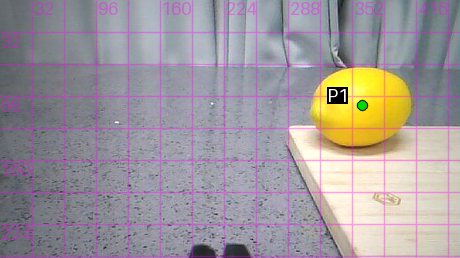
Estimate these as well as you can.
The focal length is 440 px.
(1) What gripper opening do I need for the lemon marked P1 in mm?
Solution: 79 mm.
